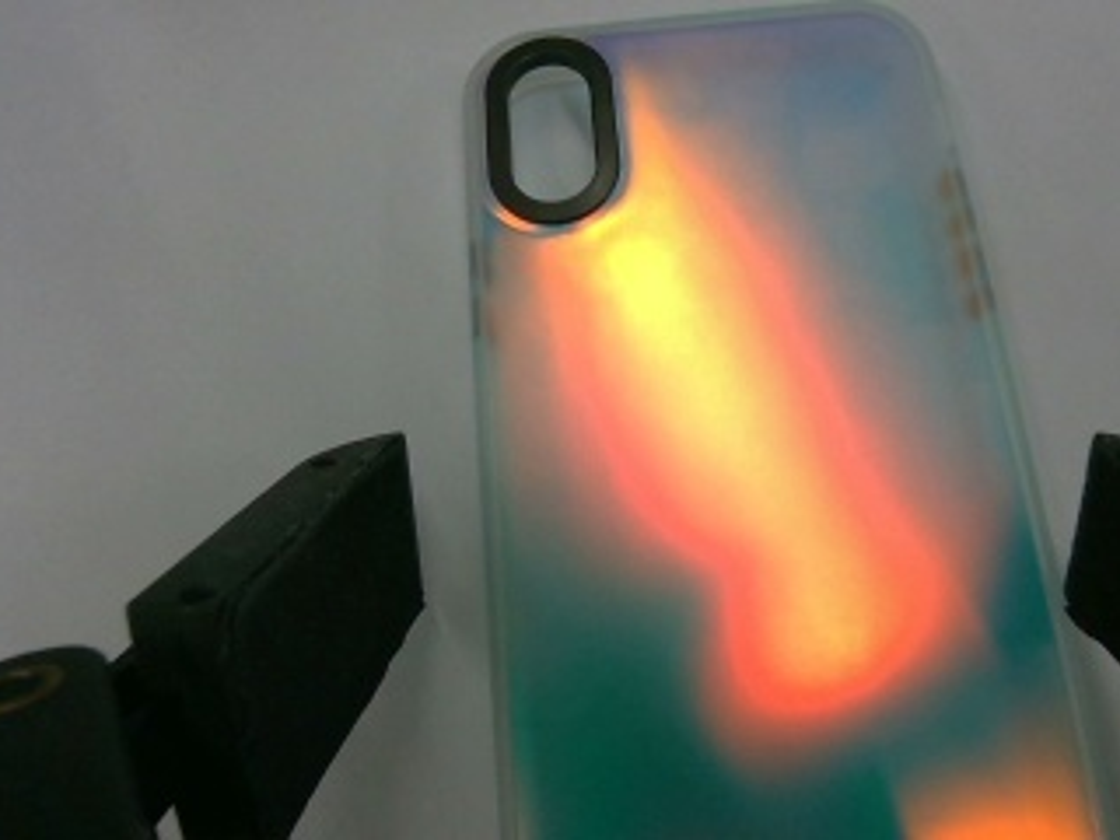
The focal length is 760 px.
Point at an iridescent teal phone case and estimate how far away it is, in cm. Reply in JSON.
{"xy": [782, 673], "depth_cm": 10.0}
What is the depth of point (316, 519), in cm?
7.0
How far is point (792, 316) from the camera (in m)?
0.117
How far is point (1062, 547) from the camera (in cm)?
11.0
